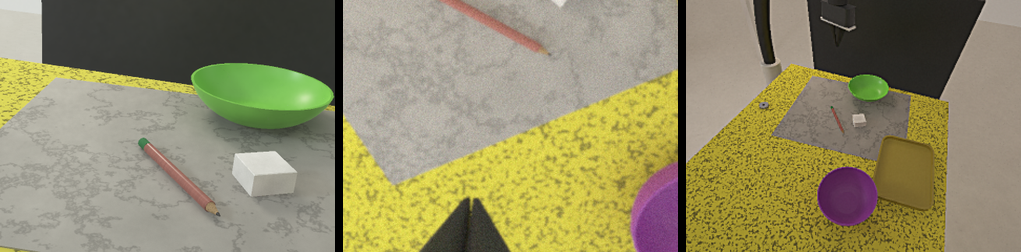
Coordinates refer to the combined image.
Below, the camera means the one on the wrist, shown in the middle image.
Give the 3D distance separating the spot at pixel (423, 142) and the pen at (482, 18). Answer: 16.1 centimeters
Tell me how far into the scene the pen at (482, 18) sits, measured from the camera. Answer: 37.9 centimeters
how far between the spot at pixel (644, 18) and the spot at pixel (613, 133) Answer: 13.2 centimeters
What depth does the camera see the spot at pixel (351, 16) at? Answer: 38.4 centimeters
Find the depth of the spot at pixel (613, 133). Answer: 45.6 centimeters
